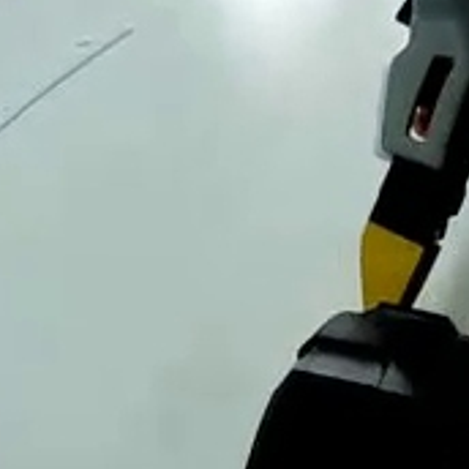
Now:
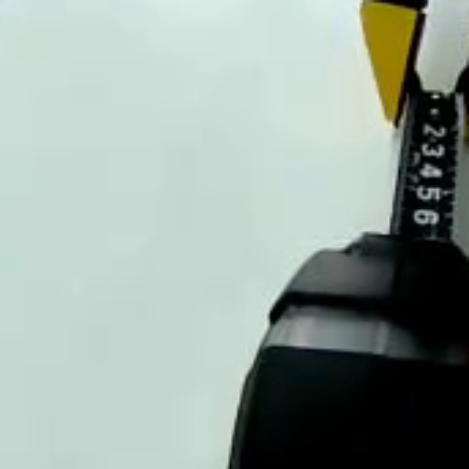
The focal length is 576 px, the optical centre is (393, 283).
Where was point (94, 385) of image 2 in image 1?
[146, 393]
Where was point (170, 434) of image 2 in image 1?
[204, 444]
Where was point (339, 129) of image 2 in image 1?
hidden
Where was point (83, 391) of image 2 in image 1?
[135, 396]
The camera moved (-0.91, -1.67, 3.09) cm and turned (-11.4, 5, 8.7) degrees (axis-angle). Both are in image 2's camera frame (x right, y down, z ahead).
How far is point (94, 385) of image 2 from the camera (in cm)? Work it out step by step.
Same point in image 1: (146, 393)
Lens distortion: too large to triangulate
Depth by eye ~ 16.9 cm
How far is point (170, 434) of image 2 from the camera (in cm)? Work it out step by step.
Same point in image 1: (204, 444)
Lens distortion: too large to triangulate
Depth by eye ~ 16.0 cm
